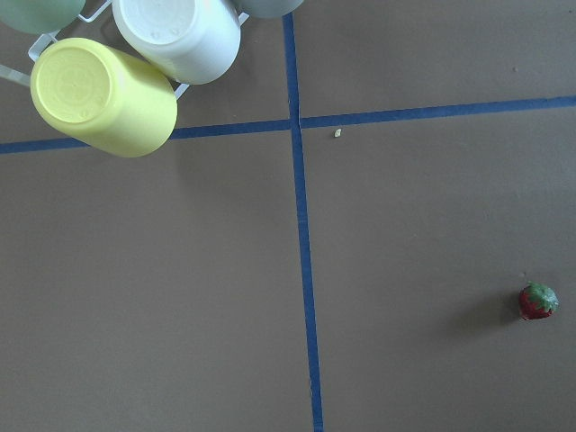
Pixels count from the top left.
1. How distant is the surface at (19, 274) from the surface at (453, 107)? Report lengths in meters.
It's about 0.450 metres.
2. I want to know how far the strawberry is from the camera. Report lengths in meters.
Roughly 0.372 metres.
3. how far away is the surface at (332, 266) from the camera in this shot
Report lengths in meters.
Somewhere near 0.404 metres.
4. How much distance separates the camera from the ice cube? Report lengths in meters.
I can't spot any ice cube.
